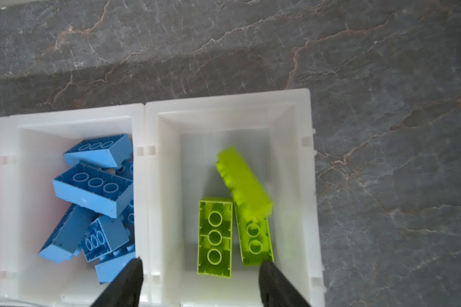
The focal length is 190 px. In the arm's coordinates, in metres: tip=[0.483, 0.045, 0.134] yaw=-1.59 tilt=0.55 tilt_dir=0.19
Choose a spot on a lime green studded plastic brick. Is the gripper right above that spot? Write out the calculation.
Lime green studded plastic brick: pixel (216, 211)
Where the gripper would land: (211, 225)
Error right in the picture ≈ 0.005 m
Error up in the picture ≈ 0.013 m
Picture right, in the arm's axes = (cos(yaw), sin(yaw)) = (cos(-1.59), sin(-1.59)) = (-0.019, -1.000)
Picture up, in the arm's axes = (-sin(yaw), cos(yaw)) = (1.000, -0.019)
Move = error right × picture right + error up × picture up = 0.005 × (-0.019, -1.000) + 0.013 × (1.000, -0.019) = (0.013, -0.005) m
Target = tip + move = (0.483, 0.045) + (0.013, -0.005) = (0.496, 0.040) m
Length of the move = √(0.013² + (-0.005)²) = 0.014 m
Lined up (within 0.02 m)? 0.014 < 0.02, so yes
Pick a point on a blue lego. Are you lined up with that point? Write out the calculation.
Blue lego: pixel (104, 151)
Where the gripper would land: (211, 225)
Error right in the picture ≈ -0.100 m
Error up in the picture ≈ 0.065 m
Picture right, in the arm's axes = (cos(yaw), sin(yaw)) = (cos(-1.59), sin(-1.59)) = (-0.019, -1.000)
Picture up, in the arm's axes = (-sin(yaw), cos(yaw)) = (1.000, -0.019)
Move = error right × picture right + error up × picture up = -0.100 × (-0.019, -1.000) + 0.065 × (1.000, -0.019) = (0.067, 0.099) m
Target = tip + move = (0.483, 0.045) + (0.067, 0.099) = (0.550, 0.144) m
Length of the move = √(0.067² + 0.099²) = 0.120 m
Lined up (within 0.02 m)? 0.120 ≥ 0.02, so no
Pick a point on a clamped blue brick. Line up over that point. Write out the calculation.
Clamped blue brick: pixel (100, 191)
Where the gripper would land: (211, 225)
Error right in the picture ≈ -0.103 m
Error up in the picture ≈ 0.030 m
Picture right, in the arm's axes = (cos(yaw), sin(yaw)) = (cos(-1.59), sin(-1.59)) = (-0.019, -1.000)
Picture up, in the arm's axes = (-sin(yaw), cos(yaw)) = (1.000, -0.019)
Move = error right × picture right + error up × picture up = -0.103 × (-0.019, -1.000) + 0.030 × (1.000, -0.019) = (0.032, 0.102) m
Target = tip + move = (0.483, 0.045) + (0.032, 0.102) = (0.515, 0.147) m
Length of the move = √(0.032² + 0.102²) = 0.107 m
Already lined up (within 0.02 m)? 0.107 ≥ 0.02, so no
